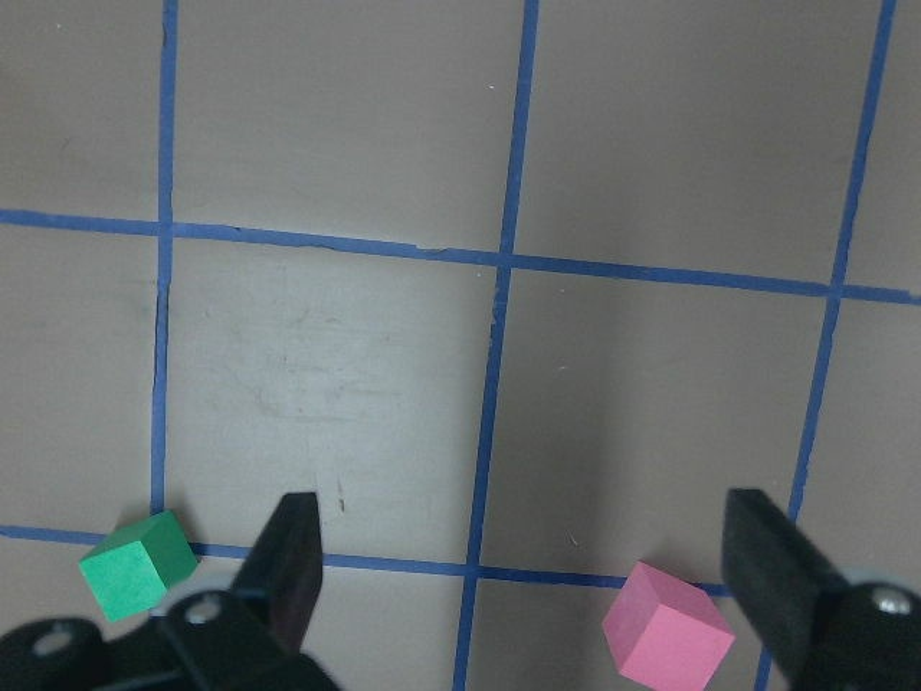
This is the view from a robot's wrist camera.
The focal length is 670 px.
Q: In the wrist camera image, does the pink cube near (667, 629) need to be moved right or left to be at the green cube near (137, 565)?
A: Left
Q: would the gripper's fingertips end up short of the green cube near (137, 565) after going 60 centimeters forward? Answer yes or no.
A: No
